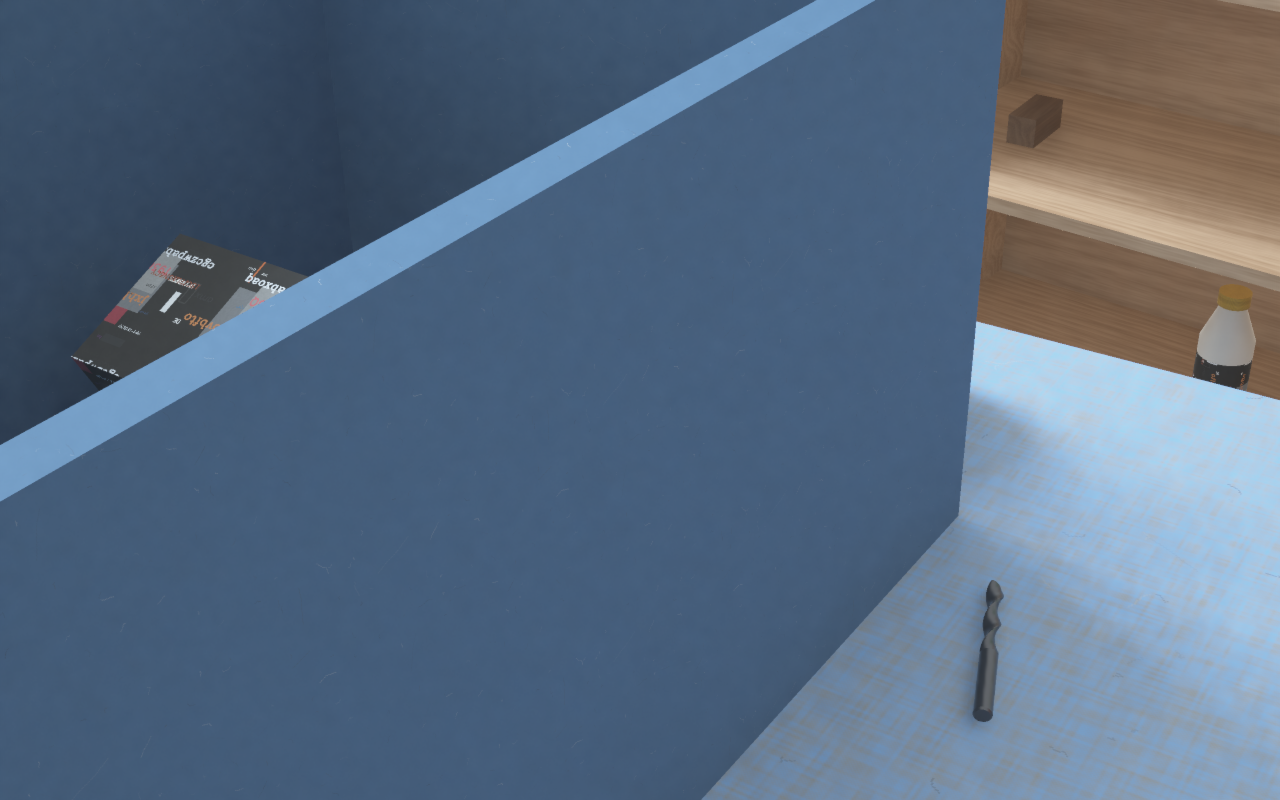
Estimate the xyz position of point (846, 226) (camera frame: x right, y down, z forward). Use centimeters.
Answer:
(5.8, -4.9, 47.3)

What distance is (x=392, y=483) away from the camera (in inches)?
13.11

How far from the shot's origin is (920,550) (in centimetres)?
60.0

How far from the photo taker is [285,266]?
0.704 metres

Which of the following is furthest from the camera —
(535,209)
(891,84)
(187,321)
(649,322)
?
(187,321)

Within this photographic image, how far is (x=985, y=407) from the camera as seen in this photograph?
0.689 metres

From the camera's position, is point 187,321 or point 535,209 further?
point 187,321

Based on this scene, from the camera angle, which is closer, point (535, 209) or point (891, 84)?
point (535, 209)

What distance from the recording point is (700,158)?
396mm

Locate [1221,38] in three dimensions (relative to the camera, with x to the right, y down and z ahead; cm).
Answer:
(58.7, -36.5, 169.6)

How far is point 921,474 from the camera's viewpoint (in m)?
0.579

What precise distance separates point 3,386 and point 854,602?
31.1 centimetres

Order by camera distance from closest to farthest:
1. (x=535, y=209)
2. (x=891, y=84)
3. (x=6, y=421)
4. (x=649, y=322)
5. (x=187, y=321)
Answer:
1. (x=535, y=209)
2. (x=649, y=322)
3. (x=891, y=84)
4. (x=187, y=321)
5. (x=6, y=421)

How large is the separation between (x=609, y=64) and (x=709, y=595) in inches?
8.93

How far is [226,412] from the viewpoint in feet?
0.947

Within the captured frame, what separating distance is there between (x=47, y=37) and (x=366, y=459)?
32.3 centimetres

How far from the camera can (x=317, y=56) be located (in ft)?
2.248

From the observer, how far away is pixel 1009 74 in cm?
183.8

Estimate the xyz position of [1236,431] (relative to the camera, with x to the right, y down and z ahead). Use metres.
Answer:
(0.237, 0.013, 0.669)

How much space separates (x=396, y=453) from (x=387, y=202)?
394mm

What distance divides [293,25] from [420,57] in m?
0.054

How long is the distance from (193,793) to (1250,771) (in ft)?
1.095

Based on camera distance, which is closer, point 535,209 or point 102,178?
point 535,209
